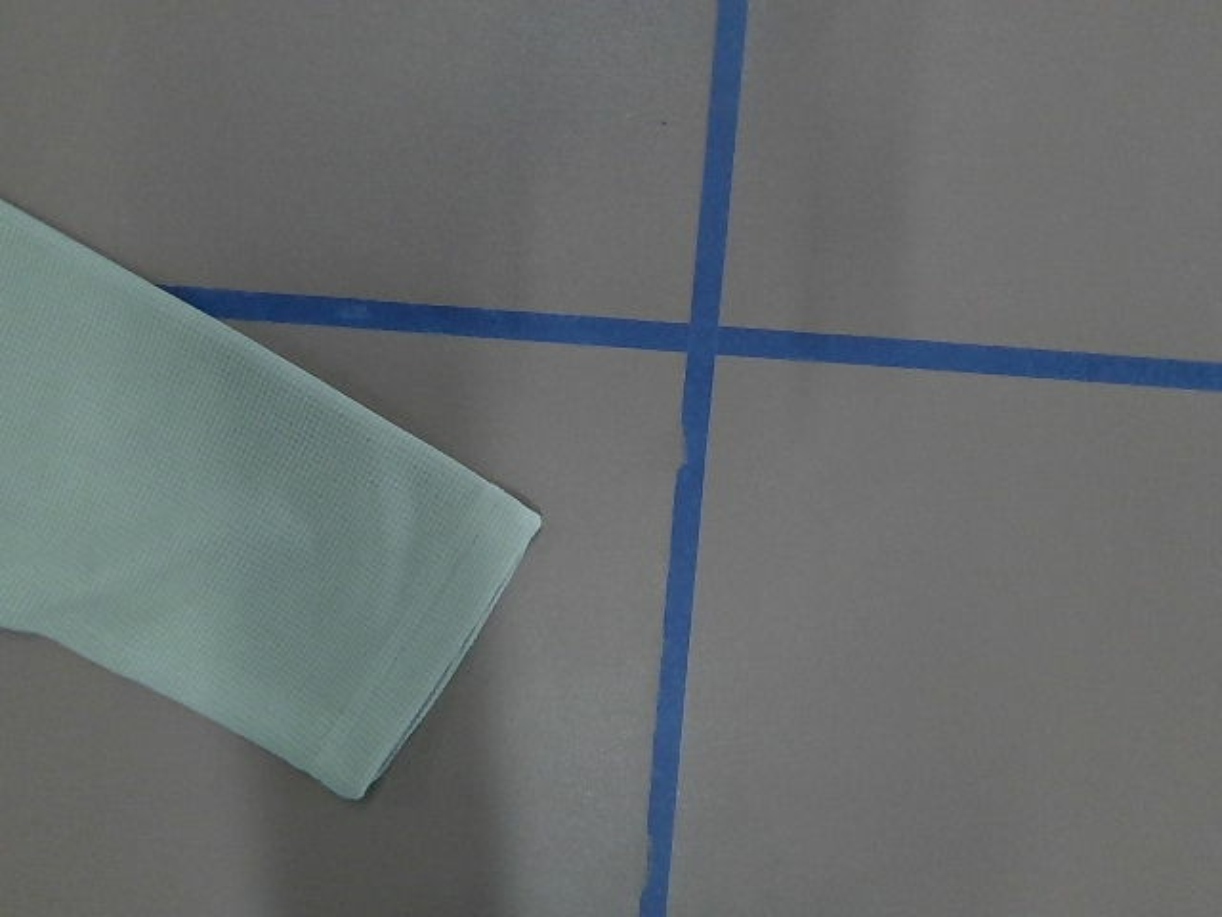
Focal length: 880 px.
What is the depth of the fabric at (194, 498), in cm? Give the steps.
True size: about 12.7 cm
Endpoints: (103, 663), (274, 356)
Apparent size = sqrt((274 - 103)^2 + (663 - 356)^2) = 351 px
Distance from the camera = focal length * true size / apparent size = 880 * 12.7 / 351 = 31.8 cm
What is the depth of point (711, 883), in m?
0.33
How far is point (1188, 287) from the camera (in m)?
0.31
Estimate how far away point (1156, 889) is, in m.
0.33
